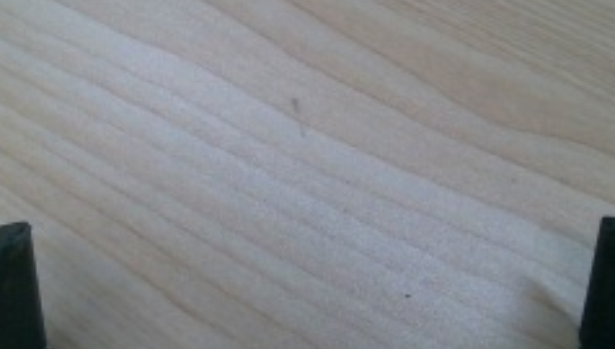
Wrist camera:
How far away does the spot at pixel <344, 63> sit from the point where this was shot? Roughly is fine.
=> ~13 cm
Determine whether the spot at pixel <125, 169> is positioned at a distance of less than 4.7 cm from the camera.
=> No
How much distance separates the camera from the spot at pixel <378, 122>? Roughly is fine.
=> ~12 cm
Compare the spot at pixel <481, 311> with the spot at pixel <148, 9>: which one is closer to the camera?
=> The spot at pixel <481, 311>
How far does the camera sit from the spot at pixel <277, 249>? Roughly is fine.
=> ~10 cm
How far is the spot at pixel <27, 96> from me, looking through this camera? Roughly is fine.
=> ~12 cm
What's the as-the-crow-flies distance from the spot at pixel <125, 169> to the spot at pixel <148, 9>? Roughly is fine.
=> ~4 cm
